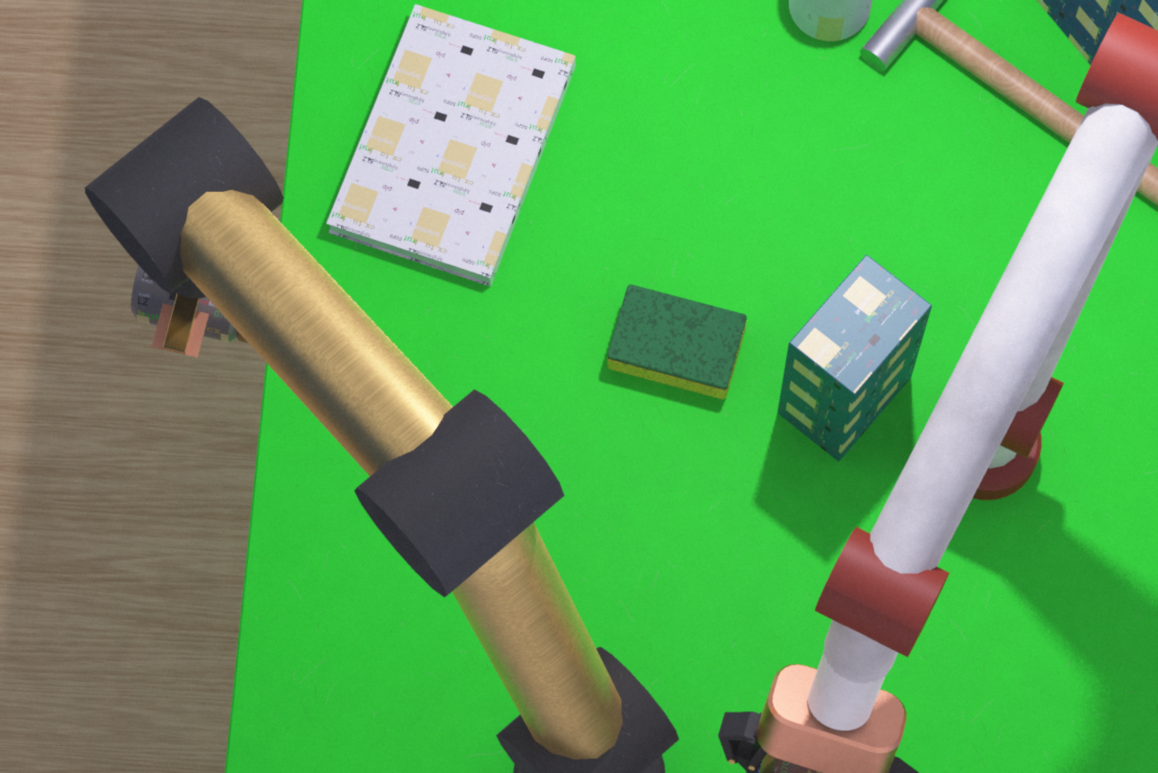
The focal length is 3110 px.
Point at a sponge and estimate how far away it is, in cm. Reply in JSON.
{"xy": [677, 341], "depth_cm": 249.4}
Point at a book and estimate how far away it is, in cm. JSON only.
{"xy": [451, 145], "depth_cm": 255.9}
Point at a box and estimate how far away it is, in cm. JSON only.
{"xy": [852, 357], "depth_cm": 233.4}
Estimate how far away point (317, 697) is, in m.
2.440
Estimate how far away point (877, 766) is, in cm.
217.9
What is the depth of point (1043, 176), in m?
2.568
